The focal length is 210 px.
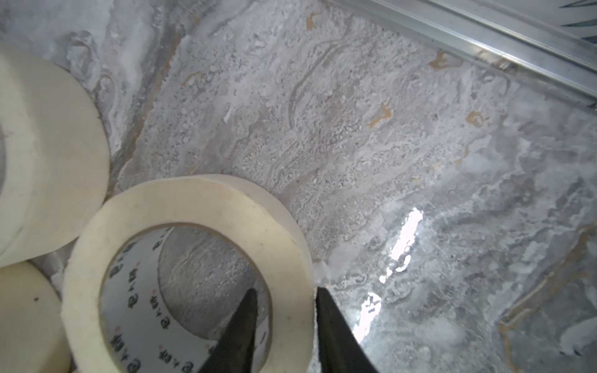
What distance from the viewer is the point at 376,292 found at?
0.119 meters

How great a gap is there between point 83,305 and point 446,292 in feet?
0.594

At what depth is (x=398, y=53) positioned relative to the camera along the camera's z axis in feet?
0.370

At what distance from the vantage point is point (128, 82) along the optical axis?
12.8 cm

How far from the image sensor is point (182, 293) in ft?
0.425

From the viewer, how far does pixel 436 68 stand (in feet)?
0.366

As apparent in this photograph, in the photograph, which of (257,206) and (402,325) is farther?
(402,325)

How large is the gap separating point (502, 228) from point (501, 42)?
9.2 centimetres

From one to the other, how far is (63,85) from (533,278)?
0.900 feet

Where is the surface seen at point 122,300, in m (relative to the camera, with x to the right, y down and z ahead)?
(-0.083, 0.055, 0.104)

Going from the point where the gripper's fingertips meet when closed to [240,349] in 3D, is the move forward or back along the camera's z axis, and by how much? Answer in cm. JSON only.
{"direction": "back", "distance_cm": 3.0}

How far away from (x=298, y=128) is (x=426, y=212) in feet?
0.274

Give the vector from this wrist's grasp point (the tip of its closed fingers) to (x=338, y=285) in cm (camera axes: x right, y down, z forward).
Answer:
(2.8, 0.5, 2.6)

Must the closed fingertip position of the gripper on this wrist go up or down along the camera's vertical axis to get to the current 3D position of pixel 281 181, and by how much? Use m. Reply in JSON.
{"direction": "up", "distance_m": 0.051}

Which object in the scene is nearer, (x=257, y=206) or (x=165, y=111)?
(x=257, y=206)

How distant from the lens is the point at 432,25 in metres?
0.112

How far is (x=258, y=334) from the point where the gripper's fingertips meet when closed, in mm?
28

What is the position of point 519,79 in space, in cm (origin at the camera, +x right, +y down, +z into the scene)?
(12.0, -5.0, 10.9)

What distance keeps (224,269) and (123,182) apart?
82 millimetres

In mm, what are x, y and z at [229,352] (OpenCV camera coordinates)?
(-17, 47, 61)

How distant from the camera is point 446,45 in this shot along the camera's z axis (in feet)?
0.365

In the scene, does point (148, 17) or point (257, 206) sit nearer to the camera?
point (257, 206)

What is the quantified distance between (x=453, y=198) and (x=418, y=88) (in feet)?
0.193

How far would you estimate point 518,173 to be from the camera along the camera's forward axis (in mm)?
110

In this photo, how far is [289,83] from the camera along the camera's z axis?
0.390ft
